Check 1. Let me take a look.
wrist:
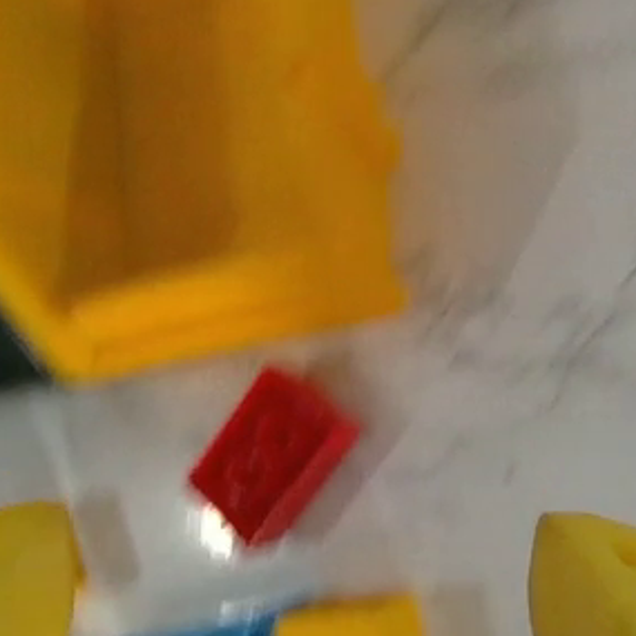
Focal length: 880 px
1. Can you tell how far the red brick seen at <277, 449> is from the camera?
26cm
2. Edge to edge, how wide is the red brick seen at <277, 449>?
3cm
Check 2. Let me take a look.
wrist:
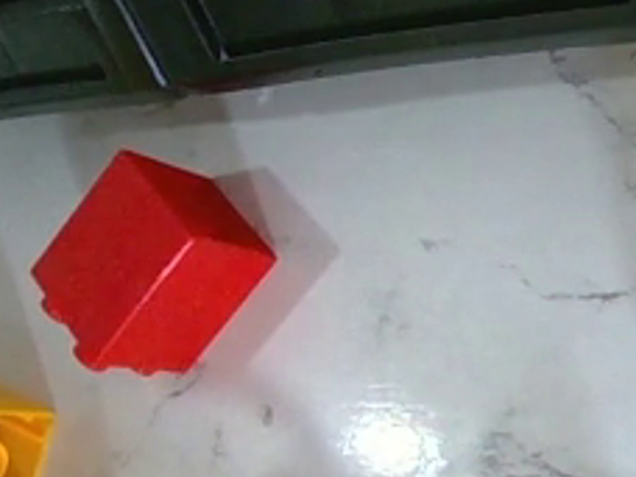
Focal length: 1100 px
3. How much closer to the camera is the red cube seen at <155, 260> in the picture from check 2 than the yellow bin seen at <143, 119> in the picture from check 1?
10cm
